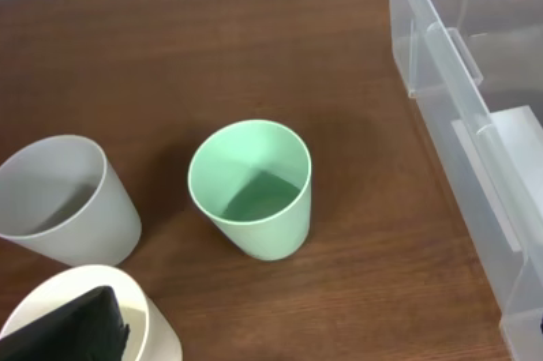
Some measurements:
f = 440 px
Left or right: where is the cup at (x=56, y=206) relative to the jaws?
Left
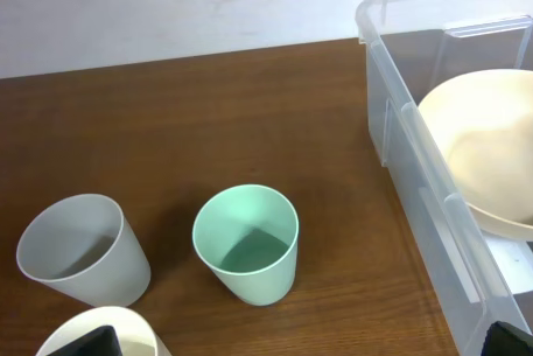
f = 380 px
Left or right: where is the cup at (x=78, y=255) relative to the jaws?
Left
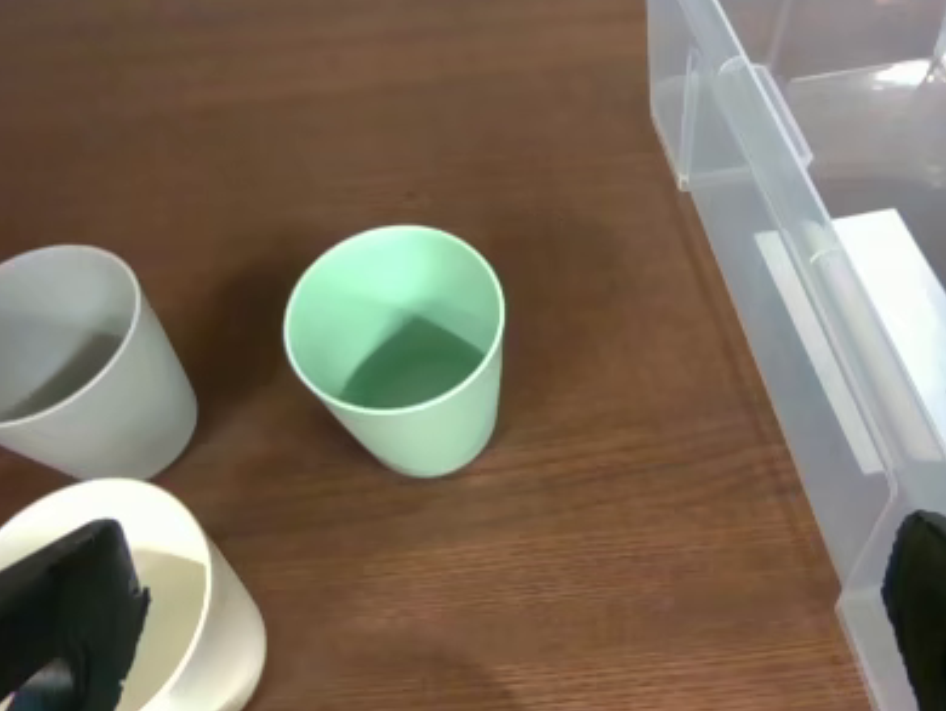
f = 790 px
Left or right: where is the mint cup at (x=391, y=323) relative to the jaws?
Left
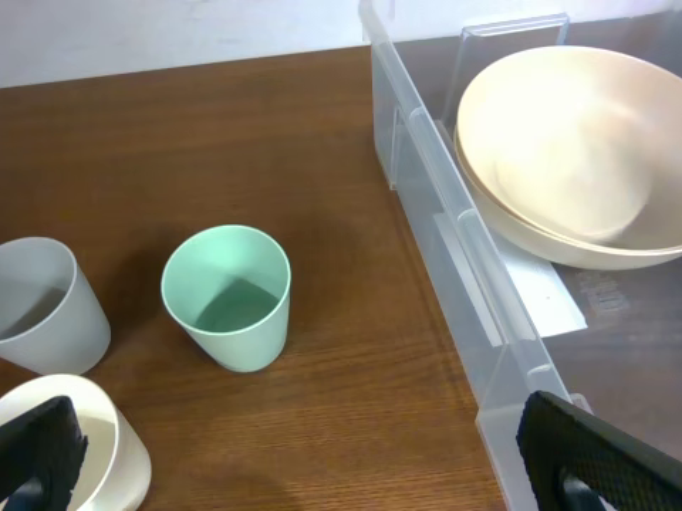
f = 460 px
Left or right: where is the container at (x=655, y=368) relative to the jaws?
Right
